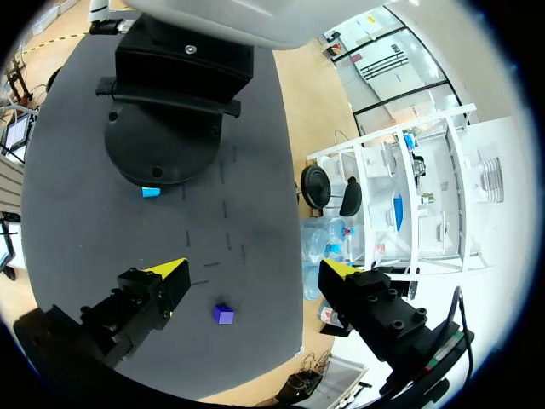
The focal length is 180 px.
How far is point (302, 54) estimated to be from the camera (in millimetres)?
2161

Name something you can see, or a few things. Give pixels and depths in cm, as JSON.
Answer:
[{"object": "purple cube", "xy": [224, 315], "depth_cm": 29.3}]

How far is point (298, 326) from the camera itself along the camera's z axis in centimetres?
44.2

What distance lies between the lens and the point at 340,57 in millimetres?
2669

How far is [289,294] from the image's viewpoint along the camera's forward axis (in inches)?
17.18

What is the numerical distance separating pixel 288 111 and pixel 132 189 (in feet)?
5.761

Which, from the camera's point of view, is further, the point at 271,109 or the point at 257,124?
the point at 271,109

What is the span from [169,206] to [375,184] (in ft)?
5.338

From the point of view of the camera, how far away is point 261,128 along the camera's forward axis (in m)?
0.446

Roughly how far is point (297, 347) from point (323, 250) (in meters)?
0.761

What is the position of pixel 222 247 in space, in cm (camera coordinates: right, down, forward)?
(-7.6, 9.9, 34.8)

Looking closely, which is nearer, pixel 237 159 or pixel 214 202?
pixel 214 202

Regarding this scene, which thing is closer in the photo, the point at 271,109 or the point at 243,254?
the point at 243,254

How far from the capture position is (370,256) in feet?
3.943

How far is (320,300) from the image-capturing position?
5.193 ft

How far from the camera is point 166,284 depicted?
0.234ft

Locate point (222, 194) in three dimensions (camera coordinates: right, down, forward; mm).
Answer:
(-77, -8, 362)

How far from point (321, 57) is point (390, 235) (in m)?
3.335
